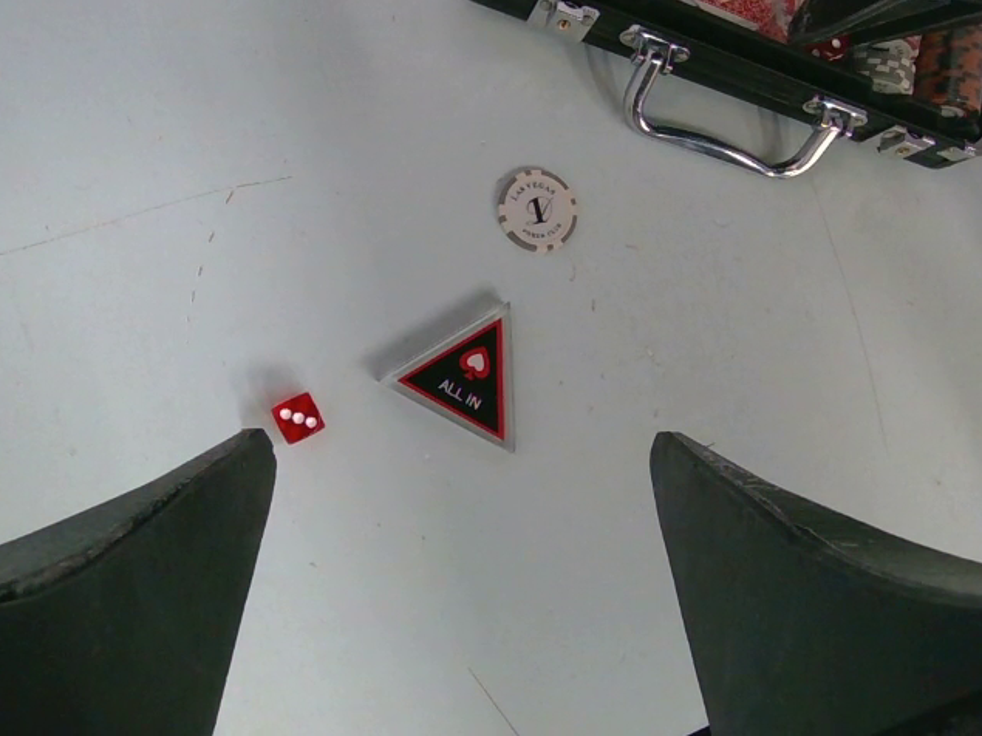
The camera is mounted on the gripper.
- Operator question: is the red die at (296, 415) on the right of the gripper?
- no
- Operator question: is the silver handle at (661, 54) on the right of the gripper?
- yes
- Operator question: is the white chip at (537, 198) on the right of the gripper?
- yes
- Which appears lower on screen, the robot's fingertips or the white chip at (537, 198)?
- the robot's fingertips
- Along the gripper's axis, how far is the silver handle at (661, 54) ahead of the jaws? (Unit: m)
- approximately 0.230 metres
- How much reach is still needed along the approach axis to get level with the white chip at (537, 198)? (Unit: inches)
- approximately 7.3 inches
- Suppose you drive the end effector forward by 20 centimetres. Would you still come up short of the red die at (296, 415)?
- no
